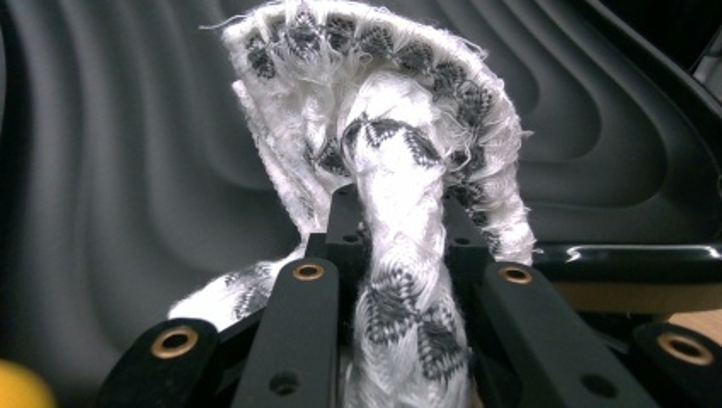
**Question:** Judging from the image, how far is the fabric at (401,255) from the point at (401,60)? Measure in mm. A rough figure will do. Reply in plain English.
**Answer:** About 51 millimetres, straight-line.

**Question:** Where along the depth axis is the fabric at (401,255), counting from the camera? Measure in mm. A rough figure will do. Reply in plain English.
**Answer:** It's 74 millimetres away.

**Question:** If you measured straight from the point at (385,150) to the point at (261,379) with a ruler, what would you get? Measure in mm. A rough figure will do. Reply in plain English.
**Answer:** About 56 millimetres apart.

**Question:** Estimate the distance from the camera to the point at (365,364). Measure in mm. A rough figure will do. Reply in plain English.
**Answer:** Its depth is about 70 millimetres.

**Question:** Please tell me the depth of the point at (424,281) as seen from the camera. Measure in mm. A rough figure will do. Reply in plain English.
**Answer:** Its depth is about 72 millimetres.

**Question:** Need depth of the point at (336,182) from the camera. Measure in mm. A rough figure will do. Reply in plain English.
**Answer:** Maybe 107 millimetres.

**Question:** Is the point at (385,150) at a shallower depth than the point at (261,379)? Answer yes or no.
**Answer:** No.

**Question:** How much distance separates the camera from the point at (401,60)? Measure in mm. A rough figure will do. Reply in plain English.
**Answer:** Around 94 millimetres.

